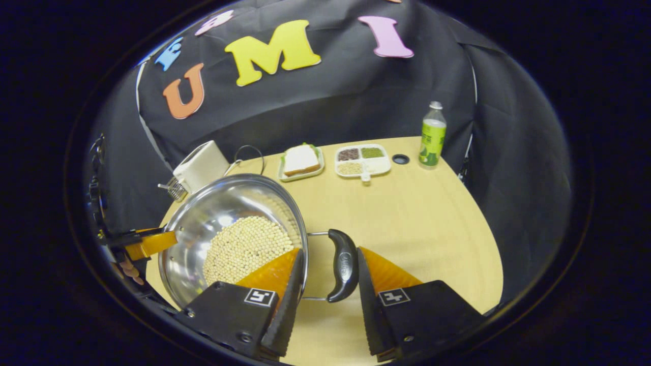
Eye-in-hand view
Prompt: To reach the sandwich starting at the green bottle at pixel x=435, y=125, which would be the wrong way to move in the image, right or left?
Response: right

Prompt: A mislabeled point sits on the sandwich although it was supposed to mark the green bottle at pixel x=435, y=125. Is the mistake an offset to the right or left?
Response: left

